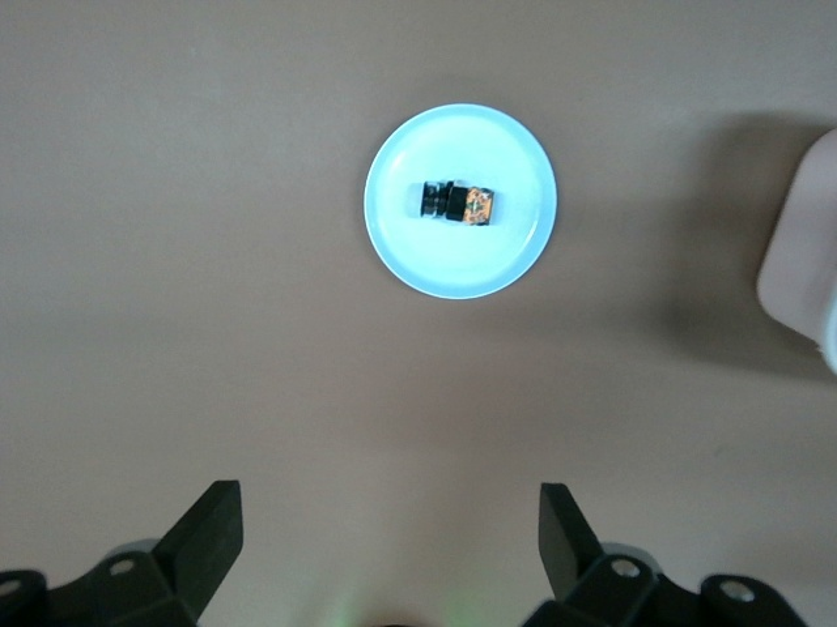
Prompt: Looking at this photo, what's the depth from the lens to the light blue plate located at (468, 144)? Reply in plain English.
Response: The distance from the camera to the light blue plate located at (468, 144) is 48.7 cm.

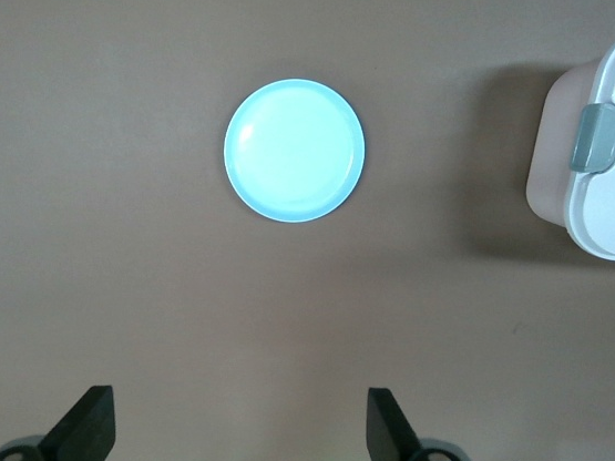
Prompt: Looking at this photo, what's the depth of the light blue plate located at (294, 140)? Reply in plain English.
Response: The distance from the camera to the light blue plate located at (294, 140) is 57.7 cm.

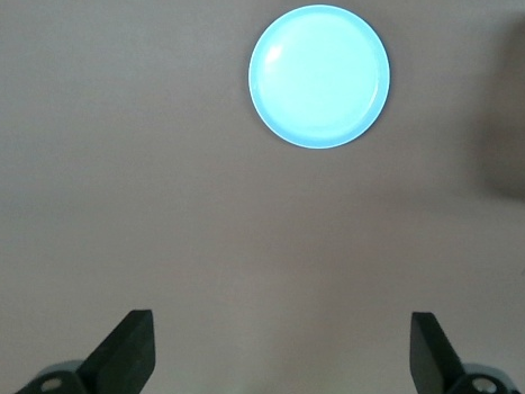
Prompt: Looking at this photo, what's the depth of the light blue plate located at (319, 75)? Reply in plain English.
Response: The distance from the camera to the light blue plate located at (319, 75) is 58.6 cm.

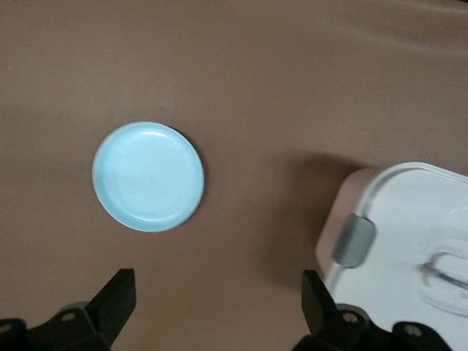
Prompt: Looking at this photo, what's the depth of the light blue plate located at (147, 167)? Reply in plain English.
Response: The distance from the camera to the light blue plate located at (147, 167) is 48.4 cm.

